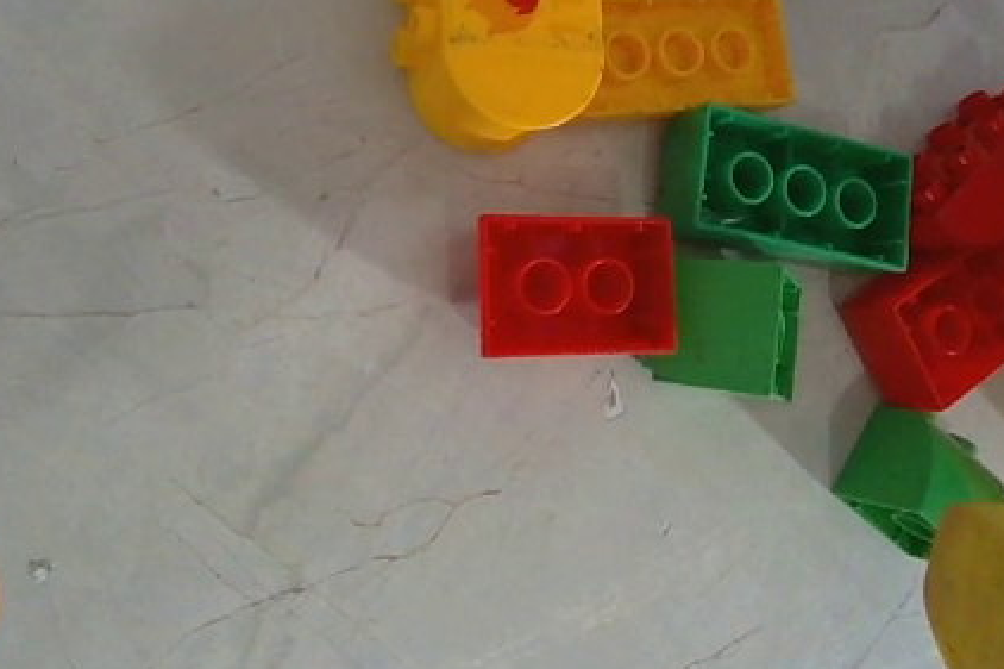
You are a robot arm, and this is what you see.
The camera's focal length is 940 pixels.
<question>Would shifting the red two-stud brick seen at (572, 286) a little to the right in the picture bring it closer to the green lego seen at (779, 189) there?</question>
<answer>yes</answer>
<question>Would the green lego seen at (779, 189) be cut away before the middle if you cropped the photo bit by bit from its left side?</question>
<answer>no</answer>
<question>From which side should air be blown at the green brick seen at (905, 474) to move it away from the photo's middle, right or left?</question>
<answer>left</answer>
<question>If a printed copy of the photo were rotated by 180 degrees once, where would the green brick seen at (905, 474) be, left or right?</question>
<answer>left</answer>
